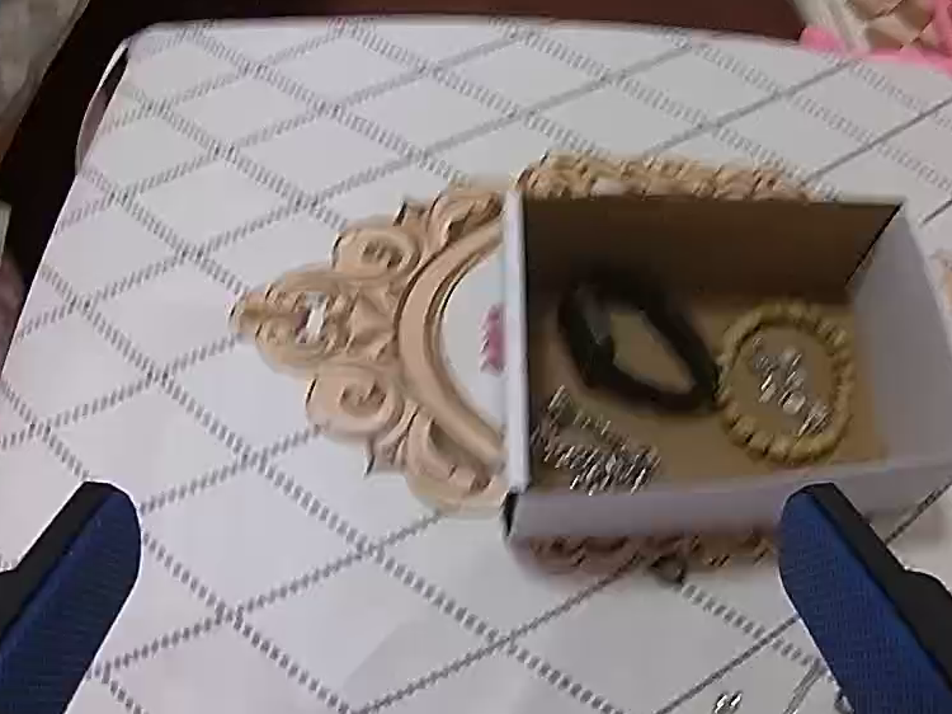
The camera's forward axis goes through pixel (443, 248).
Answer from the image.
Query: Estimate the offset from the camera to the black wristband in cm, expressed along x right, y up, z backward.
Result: (6.3, -1.5, -35.1)
